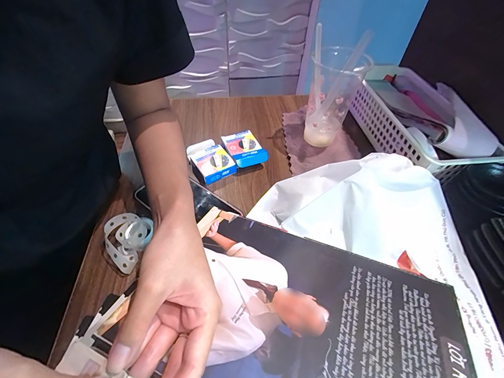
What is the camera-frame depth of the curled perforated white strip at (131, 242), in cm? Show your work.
Edge pixels: (128, 212), (128, 274)
Real size across the line of sight: about 8.1 cm
Size in the image = 274 - 212 = 62 px
Focal length: about 250 px
Depth = focal length * real size / size in the image = 250 * 8.1 / 62 = 32.7 cm
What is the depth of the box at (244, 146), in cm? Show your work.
Edge pixels: (220, 137), (268, 158)
Real size across the line of sight: about 9.3 cm
Size in the image = sqrt((268 - 220)^2 + (158 - 137)^2) = 52 px
Depth = focal length * real size / size in the image = 250 * 9.3 / 52 = 44.7 cm
